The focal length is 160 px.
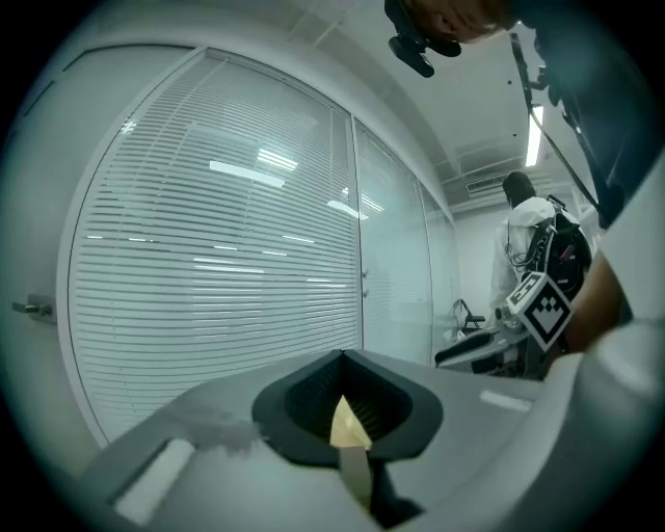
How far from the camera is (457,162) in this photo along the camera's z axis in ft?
7.49

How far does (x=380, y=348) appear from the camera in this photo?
0.85 m

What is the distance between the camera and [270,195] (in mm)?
533

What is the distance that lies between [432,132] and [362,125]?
1.94 metres

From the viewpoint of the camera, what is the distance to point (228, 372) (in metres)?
0.37

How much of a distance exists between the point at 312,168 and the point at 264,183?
261 millimetres

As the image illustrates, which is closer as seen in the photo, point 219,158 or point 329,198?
point 219,158

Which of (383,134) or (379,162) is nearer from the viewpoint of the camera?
(379,162)

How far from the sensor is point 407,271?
1152 mm

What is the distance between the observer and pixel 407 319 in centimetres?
109.3

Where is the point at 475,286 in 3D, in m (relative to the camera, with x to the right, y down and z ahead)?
(2.827, 0.416, 2.529)

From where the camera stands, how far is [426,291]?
1394 mm

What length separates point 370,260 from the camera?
0.85 meters

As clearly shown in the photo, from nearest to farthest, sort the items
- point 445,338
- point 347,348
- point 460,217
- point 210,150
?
point 210,150, point 347,348, point 445,338, point 460,217

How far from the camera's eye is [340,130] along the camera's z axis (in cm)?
83.6

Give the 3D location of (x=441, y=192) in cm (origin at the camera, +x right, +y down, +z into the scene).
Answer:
(204.4, -140.8, 252.9)

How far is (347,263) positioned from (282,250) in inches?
12.71

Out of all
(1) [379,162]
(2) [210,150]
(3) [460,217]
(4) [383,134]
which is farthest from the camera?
(3) [460,217]

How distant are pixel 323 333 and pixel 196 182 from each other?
71.6cm

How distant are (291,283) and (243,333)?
0.23m

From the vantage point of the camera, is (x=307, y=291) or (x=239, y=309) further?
(x=307, y=291)

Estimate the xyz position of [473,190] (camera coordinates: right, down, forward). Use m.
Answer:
(2.819, -1.533, 2.401)

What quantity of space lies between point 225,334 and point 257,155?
648 mm
